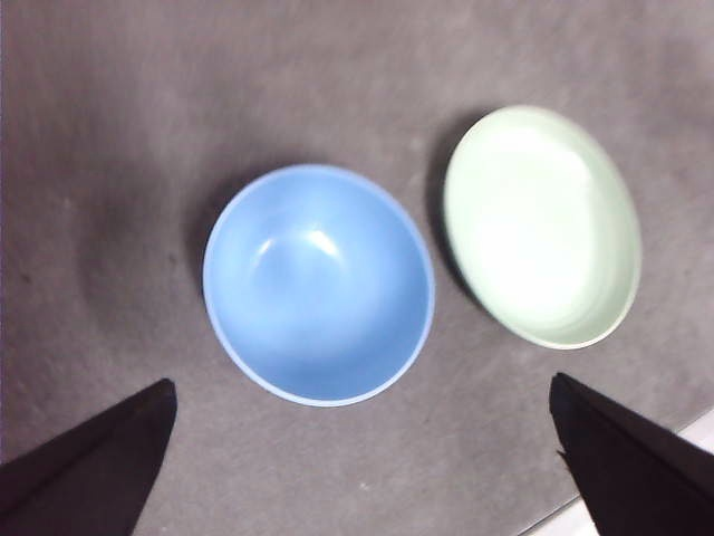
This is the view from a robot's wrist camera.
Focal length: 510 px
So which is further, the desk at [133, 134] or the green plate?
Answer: The green plate
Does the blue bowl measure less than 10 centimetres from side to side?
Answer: No
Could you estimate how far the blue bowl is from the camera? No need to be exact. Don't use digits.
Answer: Thirty-three centimetres
